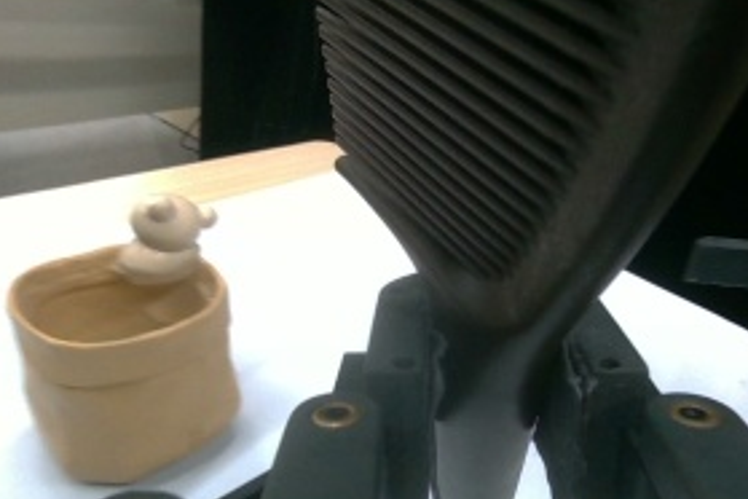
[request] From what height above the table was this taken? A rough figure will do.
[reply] 223 millimeters
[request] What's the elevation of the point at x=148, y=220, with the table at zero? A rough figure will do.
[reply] 97 millimeters
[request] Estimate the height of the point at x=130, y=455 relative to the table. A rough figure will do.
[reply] 21 millimeters
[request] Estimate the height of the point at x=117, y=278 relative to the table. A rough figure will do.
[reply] 65 millimeters
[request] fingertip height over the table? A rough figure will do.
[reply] 159 millimeters
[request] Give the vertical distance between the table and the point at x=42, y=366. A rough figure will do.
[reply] 62 millimeters
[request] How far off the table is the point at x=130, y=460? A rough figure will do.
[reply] 18 millimeters
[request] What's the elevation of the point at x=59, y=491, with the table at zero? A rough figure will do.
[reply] 0 millimeters
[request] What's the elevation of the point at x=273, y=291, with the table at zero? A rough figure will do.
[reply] 0 millimeters
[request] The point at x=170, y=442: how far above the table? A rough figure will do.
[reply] 20 millimeters
